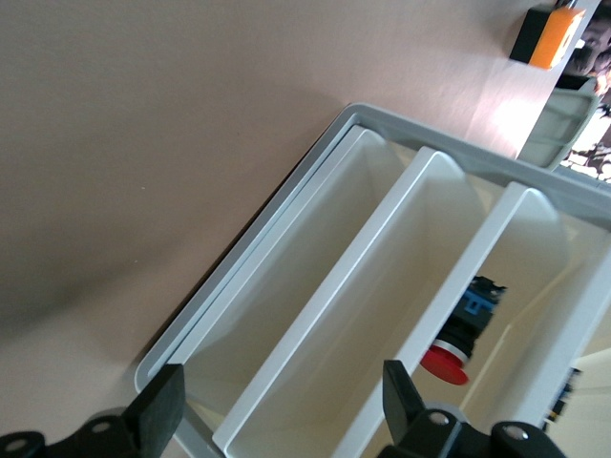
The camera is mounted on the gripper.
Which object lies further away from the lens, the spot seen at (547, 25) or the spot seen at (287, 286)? spot seen at (547, 25)
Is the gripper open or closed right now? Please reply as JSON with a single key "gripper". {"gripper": "open"}
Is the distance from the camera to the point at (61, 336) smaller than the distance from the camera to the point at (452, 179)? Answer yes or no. yes
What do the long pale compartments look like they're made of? plastic
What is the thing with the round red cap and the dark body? a push button switch
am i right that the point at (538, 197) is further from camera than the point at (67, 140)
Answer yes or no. yes
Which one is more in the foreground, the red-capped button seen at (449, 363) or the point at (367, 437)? point at (367, 437)
